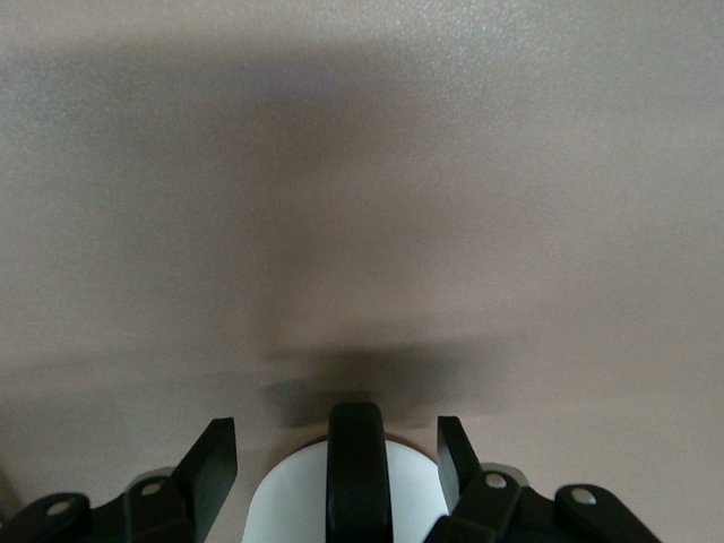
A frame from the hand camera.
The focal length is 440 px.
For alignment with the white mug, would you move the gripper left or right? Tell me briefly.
With respect to the fingers, the white mug is located on the left.

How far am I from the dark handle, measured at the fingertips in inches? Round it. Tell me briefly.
Distance from the claw tips to the dark handle is estimated at 2 inches.

